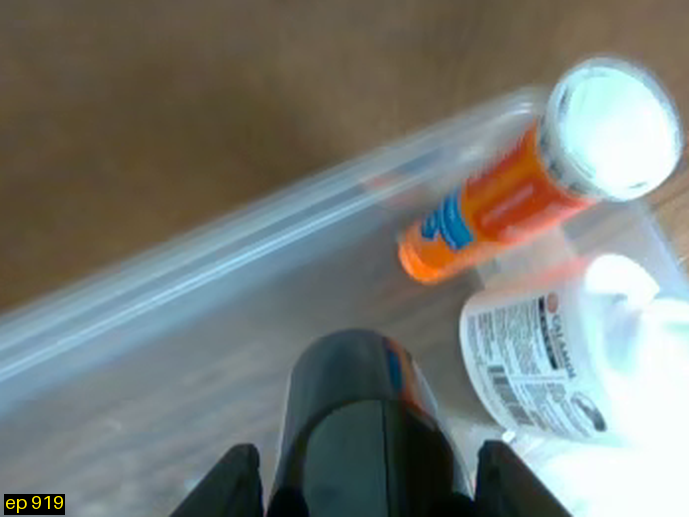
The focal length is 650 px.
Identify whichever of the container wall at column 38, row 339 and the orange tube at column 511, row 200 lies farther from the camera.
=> container wall
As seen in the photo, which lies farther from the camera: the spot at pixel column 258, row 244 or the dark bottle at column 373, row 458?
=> spot at pixel column 258, row 244
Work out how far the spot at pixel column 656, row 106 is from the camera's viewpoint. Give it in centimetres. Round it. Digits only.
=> 16
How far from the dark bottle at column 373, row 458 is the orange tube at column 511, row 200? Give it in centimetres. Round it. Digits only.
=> 11
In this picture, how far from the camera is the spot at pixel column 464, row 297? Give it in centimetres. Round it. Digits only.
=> 29
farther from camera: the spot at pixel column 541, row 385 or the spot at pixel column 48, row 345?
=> spot at pixel column 48, row 345
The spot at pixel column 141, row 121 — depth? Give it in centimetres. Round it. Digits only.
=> 28
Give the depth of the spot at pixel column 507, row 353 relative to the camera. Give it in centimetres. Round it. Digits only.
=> 24
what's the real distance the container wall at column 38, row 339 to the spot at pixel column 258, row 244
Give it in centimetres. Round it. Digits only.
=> 9
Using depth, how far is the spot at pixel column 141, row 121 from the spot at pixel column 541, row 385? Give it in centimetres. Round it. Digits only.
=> 19
